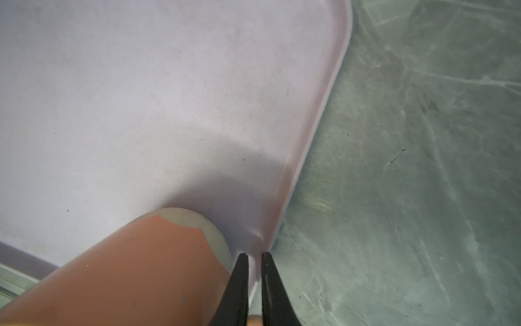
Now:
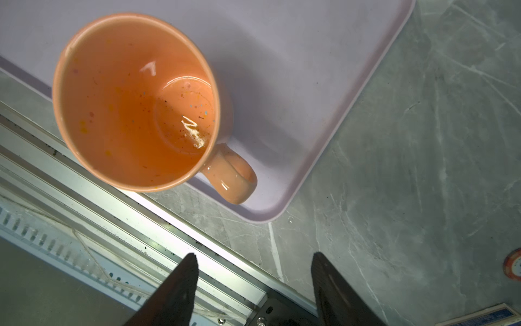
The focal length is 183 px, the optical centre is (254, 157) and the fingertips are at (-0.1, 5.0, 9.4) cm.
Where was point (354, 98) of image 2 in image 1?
[299, 164]
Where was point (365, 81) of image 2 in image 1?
[309, 139]
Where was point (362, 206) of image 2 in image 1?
[353, 302]
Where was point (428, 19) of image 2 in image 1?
[388, 28]
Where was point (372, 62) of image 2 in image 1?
[313, 114]
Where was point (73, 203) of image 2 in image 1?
out of view
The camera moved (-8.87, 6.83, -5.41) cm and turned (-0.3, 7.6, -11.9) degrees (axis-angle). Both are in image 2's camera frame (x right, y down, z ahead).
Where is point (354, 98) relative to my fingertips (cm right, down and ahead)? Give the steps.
Same point in image 1: (299, 164)
Lens distortion: small
With the camera's turn undone = (299, 164) rotated by (0.3, -7.6, 11.9) degrees = (272, 169)
Shift in x = 272 - 354 = -82 px
Pixels from centre = 272 - 254 = 18 px
Depth = (focal length × move right - pixels from centre × move ahead) / shift = (183 × (-8.87) - 18 × (-5.41)) / (-82) = (-1623.21 - (-97.38)) / (-82) = -1525.83 / (-82) = 18.6 cm
Right of the camera ≈ 10.2 cm
Down from the camera ≈ -5.6 cm
Offset = (right, down, depth) - fingertips = (10.2, -5.6, 18.6) - (-0.1, 5.0, 9.4) = (10.3, -10.6, 9.2) cm
Between the fingers? no
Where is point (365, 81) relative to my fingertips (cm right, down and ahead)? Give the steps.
Same point in image 1: (309, 139)
Lens distortion: small
With the camera's turn undone = (309, 139) rotated by (0.3, -7.6, 11.9) degrees = (286, 148)
Shift in x = 286 - 365 = -79 px
Pixels from centre = 286 - 254 = 32 px
Depth = (focal length × move right - pixels from centre × move ahead) / shift = (183 × (-8.87) - 32 × (-5.41)) / (-79) = (-1623.21 - (-173.12)) / (-79) = -1450.09 / (-79) = 18.4 cm
Right of the camera ≈ 11.2 cm
Down from the camera ≈ -7.2 cm
Offset = (right, down, depth) - fingertips = (11.2, -7.2, 18.4) - (-0.1, 5.0, 9.4) = (11.3, -12.2, 9.0) cm
Between the fingers? no
